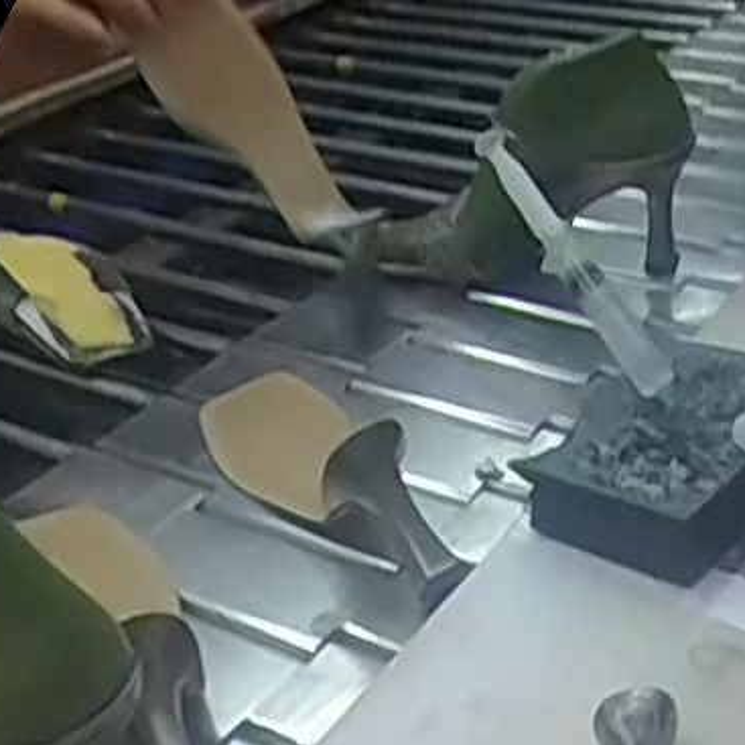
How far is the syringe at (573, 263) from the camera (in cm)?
58.9
